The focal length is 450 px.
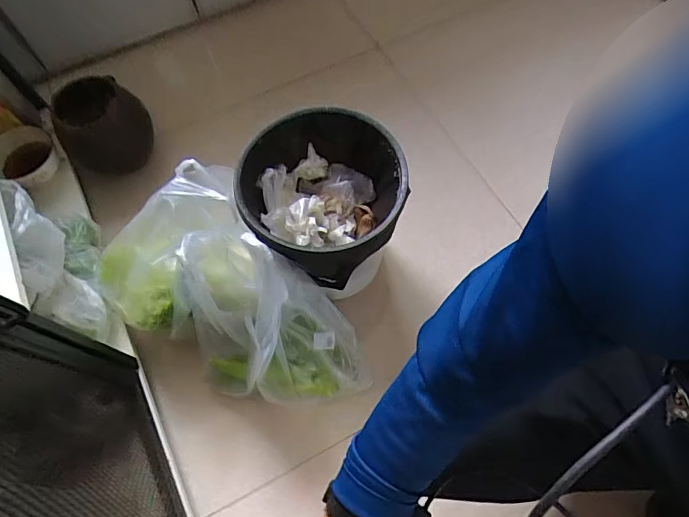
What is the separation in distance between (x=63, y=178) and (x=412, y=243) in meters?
0.756

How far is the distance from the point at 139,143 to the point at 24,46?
17.09 inches

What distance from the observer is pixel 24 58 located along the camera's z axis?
1.139 meters

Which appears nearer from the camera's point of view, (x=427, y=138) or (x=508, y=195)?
(x=427, y=138)

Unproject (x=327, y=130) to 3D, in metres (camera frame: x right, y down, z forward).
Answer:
(-0.029, -0.219, 0.763)

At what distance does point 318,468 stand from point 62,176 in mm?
799

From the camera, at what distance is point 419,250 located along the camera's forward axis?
896mm

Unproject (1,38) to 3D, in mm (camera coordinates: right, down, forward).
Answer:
(-834, -535, 1082)

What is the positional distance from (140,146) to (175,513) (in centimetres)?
76.8

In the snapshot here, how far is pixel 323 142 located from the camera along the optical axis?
2.584ft

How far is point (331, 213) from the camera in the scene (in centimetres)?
77.0

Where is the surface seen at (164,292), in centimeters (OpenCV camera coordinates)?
(-30.4, 5.8, 75.3)

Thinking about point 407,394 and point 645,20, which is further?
point 645,20

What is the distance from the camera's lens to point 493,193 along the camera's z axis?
98.6 centimetres

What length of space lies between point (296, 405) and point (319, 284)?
0.841 feet

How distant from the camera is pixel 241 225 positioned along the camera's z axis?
0.681 m

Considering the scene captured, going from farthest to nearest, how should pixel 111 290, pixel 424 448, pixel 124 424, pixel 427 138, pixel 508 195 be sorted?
1. pixel 508 195
2. pixel 427 138
3. pixel 111 290
4. pixel 124 424
5. pixel 424 448

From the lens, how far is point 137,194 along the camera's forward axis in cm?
110.2

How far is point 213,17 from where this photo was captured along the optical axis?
1.132m

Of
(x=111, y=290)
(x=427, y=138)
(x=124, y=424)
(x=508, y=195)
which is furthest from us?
(x=508, y=195)

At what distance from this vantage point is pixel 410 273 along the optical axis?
2.998ft

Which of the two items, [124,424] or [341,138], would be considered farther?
[341,138]

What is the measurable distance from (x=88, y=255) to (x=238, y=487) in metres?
0.492
